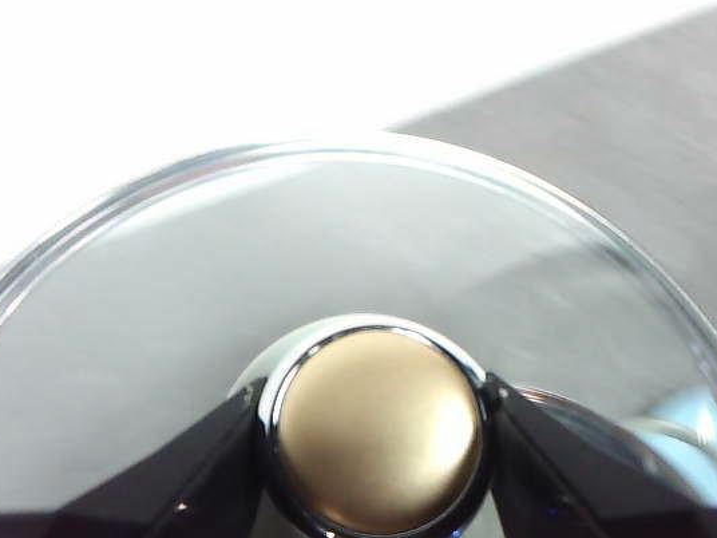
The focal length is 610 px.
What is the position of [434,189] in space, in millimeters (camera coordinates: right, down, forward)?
(88, -93, 703)

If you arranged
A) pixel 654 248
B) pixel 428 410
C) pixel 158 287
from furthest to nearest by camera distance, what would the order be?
pixel 158 287 > pixel 654 248 > pixel 428 410

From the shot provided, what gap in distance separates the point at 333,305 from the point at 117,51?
31.9cm

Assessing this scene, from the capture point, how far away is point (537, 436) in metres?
0.10

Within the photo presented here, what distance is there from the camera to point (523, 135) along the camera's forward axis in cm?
75.8

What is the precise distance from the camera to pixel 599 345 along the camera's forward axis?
0.53m

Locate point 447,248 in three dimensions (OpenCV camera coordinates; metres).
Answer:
(0.093, -0.022, 0.634)

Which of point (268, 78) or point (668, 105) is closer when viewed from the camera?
point (268, 78)

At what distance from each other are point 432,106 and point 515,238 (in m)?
0.26

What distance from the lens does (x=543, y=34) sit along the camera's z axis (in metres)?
0.81

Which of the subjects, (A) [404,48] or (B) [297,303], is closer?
(B) [297,303]

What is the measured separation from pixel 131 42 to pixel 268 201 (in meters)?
0.22

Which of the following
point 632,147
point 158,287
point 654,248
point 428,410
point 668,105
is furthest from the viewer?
point 668,105

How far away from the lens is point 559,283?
0.58 metres

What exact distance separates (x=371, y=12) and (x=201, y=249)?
0.33m

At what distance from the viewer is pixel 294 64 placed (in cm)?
68.0

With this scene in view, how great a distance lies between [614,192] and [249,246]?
40.8cm

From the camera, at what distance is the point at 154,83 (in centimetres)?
62.3

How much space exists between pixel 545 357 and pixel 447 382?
1.485 ft

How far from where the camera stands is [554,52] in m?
0.84

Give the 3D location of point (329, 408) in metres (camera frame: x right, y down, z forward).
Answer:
(-0.005, 0.024, 0.103)

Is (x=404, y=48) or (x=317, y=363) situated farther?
(x=404, y=48)

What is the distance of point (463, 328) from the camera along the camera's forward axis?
0.56 meters
